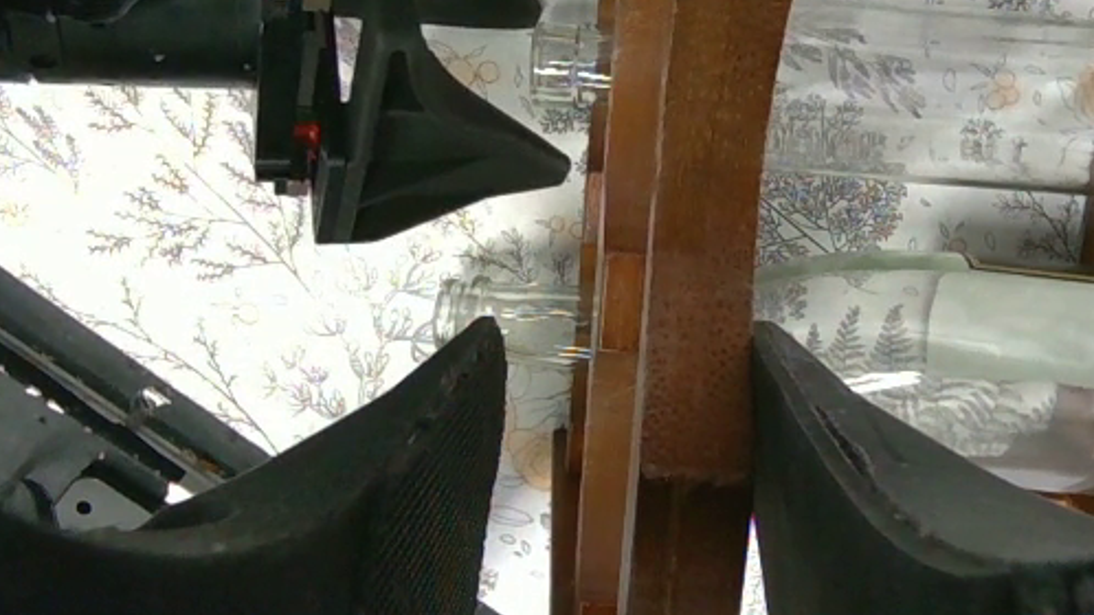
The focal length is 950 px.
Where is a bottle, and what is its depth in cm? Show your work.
Position in the image: (925, 97)
Opposite edges: (1036, 186), (1049, 20)
Span in the image = √((1049 − 1036)² + (186 − 20)²) = 167 px
Real span ≈ 6.8 cm
Distance from the camera = focal length × real span ÷ span in the image = 950 × 6.8 ÷ 167 = 38.7 cm
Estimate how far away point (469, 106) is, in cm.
28.0
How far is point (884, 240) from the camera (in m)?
0.396
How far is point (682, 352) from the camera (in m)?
0.131
